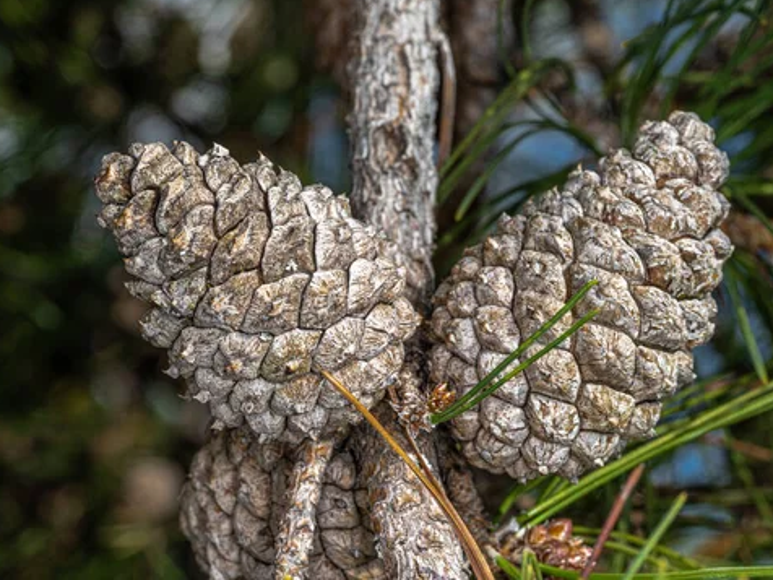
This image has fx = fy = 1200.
**Longest side of the pine cone at [629, 294] — how long? Roughly is fine.**
72 millimeters

**How wide is the pine cone at [629, 294], so I know how far to open the claw? Roughly is fine.**
44 millimeters

